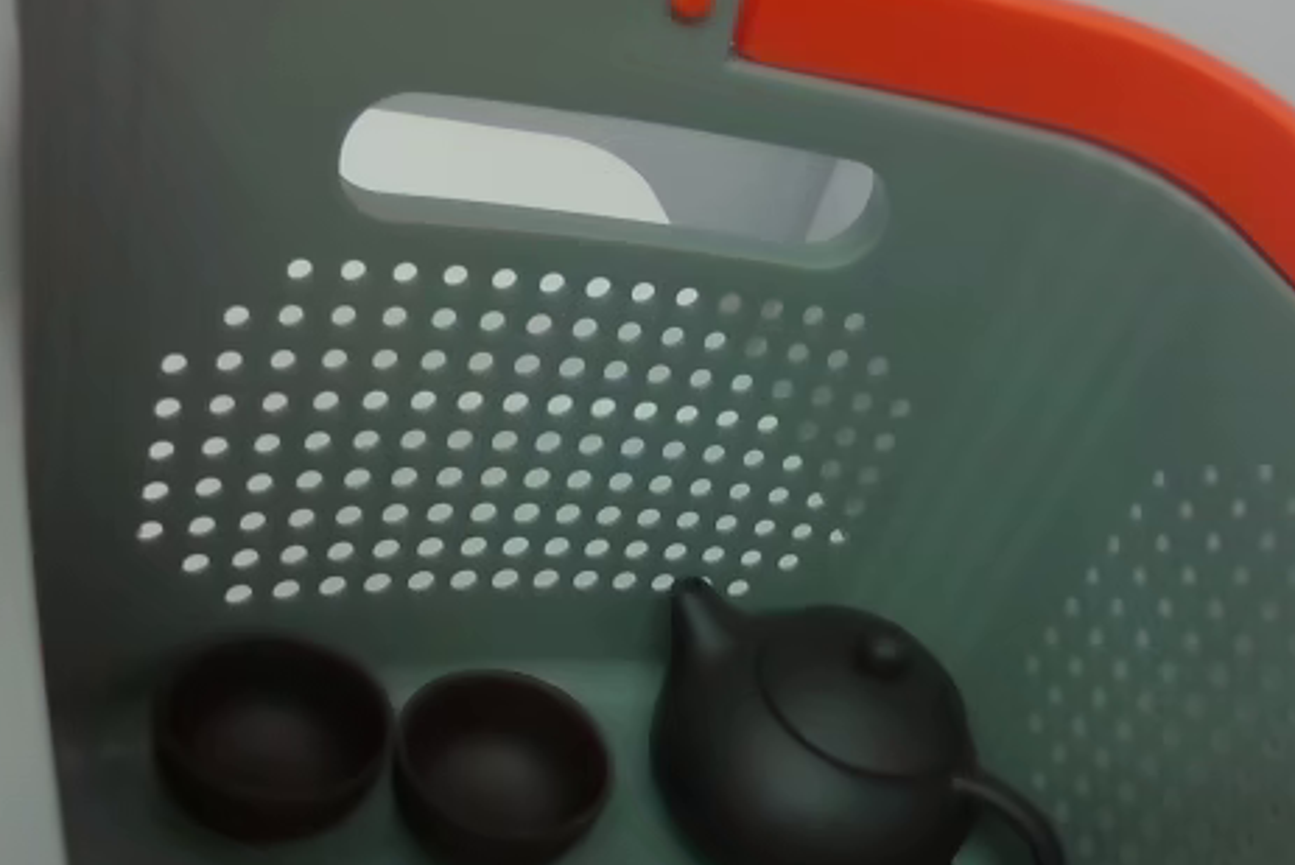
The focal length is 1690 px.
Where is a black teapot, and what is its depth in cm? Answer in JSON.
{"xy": [815, 765], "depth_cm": 37.9}
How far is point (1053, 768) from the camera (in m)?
0.422
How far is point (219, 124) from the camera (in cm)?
28.3
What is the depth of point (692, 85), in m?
0.318
